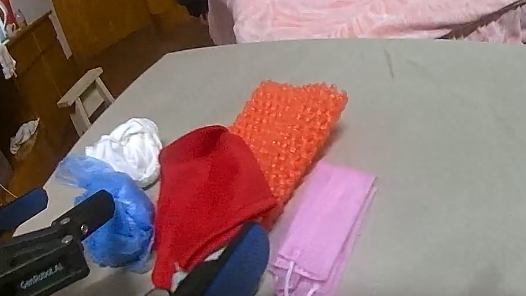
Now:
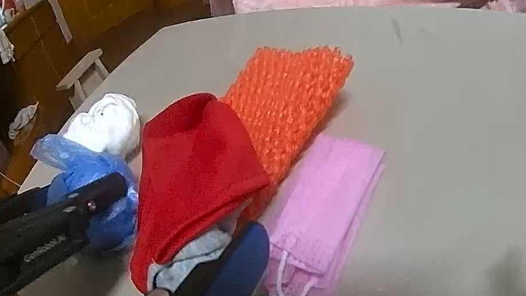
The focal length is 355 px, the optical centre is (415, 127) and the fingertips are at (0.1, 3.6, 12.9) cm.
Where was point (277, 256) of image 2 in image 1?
[284, 266]
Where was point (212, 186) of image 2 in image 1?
[228, 207]
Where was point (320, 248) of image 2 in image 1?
[321, 259]
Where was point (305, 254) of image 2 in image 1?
[309, 263]
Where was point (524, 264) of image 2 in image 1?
[502, 277]
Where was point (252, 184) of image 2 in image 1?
[263, 205]
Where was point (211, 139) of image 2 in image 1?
[225, 165]
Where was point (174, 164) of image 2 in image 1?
[192, 186]
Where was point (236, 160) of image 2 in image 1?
[248, 184]
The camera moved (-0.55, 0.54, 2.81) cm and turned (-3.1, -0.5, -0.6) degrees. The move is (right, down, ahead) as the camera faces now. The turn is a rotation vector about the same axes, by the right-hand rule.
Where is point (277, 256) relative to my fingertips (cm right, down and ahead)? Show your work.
Match in image 1: (284, 266)
Lens distortion: too large to triangulate
Estimated depth ≈ 14.0 cm
Right of the camera ≈ -6.1 cm
Down from the camera ≈ 5.7 cm
Offset = (right, down, depth) - fingertips = (-6.1, 5.7, 14.0) - (0.1, 3.6, 12.9) = (-6.2, 2.1, 1.1) cm
Would closing now pinch that exact spot? no
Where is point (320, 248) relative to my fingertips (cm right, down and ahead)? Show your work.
Match in image 1: (321, 259)
Lens distortion: too large to triangulate
Estimated depth ≈ 14.5 cm
Right of the camera ≈ -4.1 cm
Down from the camera ≈ 5.3 cm
Offset = (right, down, depth) - fingertips = (-4.1, 5.3, 14.5) - (0.1, 3.6, 12.9) = (-4.2, 1.7, 1.6) cm
Would closing now pinch that exact spot? no
